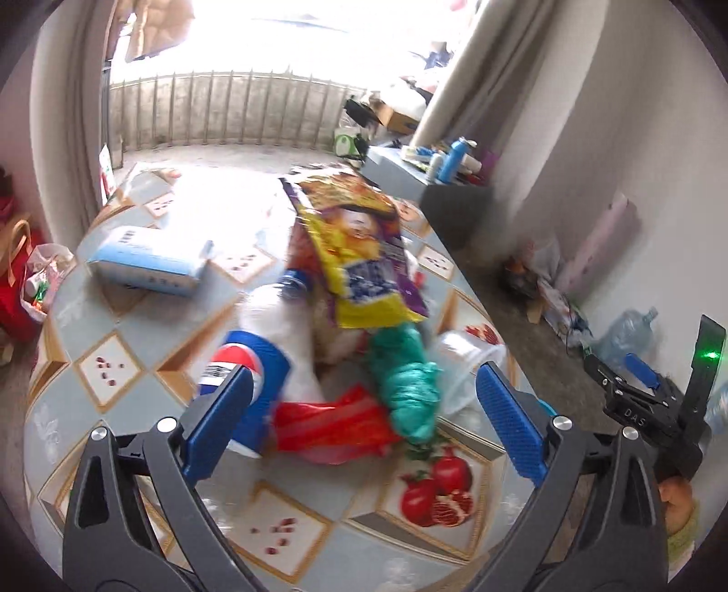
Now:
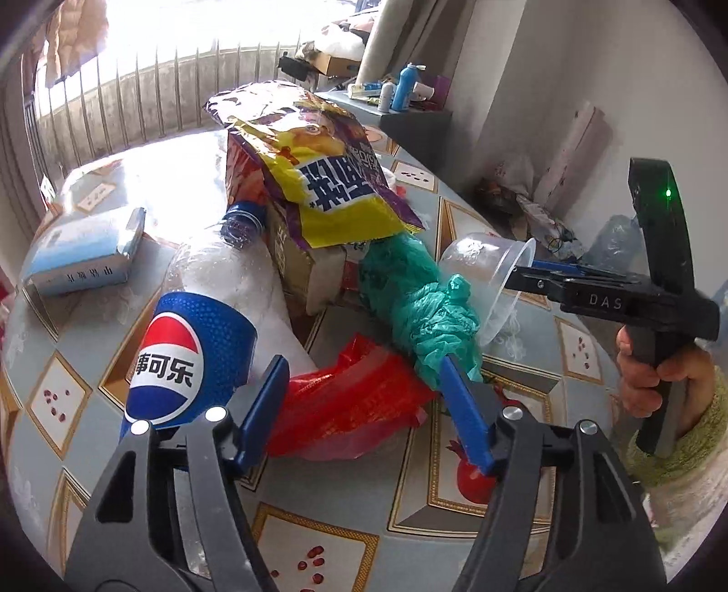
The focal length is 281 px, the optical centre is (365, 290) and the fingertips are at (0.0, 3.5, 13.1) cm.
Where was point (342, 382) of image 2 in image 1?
[337, 414]
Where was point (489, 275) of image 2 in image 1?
[461, 365]
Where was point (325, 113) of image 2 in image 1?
[372, 212]
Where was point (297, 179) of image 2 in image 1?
[340, 276]
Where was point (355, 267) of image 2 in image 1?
[367, 339]
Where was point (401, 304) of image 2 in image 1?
[391, 372]
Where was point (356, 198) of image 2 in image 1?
[378, 297]
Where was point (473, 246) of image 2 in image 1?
[457, 341]
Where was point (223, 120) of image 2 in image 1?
[294, 205]
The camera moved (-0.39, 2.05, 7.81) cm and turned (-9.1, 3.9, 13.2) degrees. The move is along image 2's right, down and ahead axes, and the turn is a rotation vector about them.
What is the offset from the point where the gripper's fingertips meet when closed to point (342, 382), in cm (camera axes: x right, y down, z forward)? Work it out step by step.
Match in image 1: (337, 414)
Lens distortion: too large to triangulate
Estimated depth: about 13.8 cm
Right of the camera: about -1.2 cm
Down from the camera: about 4.7 cm
From the fingertips = (right, down, depth) - fingertips = (-1.2, 4.7, 13.8) - (0.0, 3.5, 13.1) = (-1.2, 1.2, 0.7) cm
Between the fingers? maybe
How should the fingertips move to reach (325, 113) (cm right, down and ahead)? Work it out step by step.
Match in image 1: (372, 212)
Lens distortion: too large to triangulate
Estimated depth: about 19.1 cm
Right of the camera: about -3.2 cm
Down from the camera: about -14.1 cm
From the fingertips = (right, down, depth) - fingertips = (-3.2, -14.1, 19.1) - (0.0, 3.5, 13.1) = (-3.2, -17.6, 6.0) cm
Between the fingers? no
